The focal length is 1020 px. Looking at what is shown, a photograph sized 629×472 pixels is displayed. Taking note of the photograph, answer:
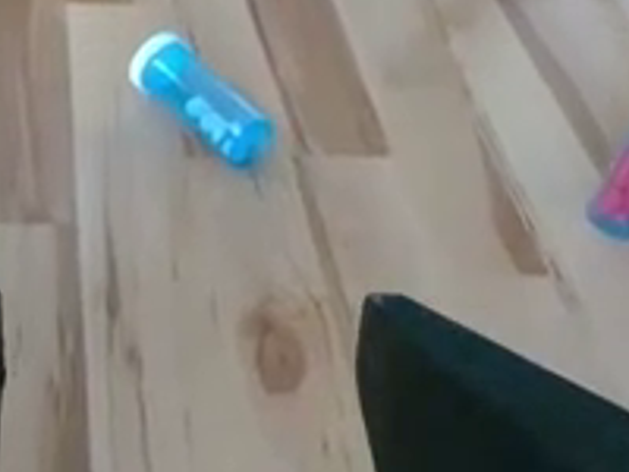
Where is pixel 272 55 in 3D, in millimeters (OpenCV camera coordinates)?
(-20, -83, 470)

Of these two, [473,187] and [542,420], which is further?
[473,187]

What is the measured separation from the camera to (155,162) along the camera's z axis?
15.87 inches

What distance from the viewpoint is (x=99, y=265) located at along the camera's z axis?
14.12 inches

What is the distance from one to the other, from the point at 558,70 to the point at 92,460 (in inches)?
12.15

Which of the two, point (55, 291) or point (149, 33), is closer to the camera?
point (55, 291)

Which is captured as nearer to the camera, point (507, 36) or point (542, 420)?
point (542, 420)

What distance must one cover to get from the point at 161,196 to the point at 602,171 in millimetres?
192

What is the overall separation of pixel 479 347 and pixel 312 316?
0.27 meters

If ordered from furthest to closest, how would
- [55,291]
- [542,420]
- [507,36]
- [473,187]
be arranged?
[507,36] > [473,187] > [55,291] > [542,420]

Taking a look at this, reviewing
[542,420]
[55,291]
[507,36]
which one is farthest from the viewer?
[507,36]

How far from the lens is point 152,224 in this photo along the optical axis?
0.38 metres

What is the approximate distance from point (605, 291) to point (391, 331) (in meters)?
0.32

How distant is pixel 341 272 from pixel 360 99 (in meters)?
0.11

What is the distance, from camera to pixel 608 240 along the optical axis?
43.1cm

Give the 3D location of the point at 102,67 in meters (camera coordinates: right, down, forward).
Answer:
(-0.093, -0.074, 0.435)

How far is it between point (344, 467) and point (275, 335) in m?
0.05

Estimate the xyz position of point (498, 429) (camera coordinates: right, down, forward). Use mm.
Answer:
(13, 15, 83)

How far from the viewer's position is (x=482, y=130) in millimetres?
463

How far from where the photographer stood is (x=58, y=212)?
37.2 centimetres

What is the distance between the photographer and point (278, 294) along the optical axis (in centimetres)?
37.1

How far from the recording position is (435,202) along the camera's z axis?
1.393ft

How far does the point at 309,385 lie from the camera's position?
1.140 feet
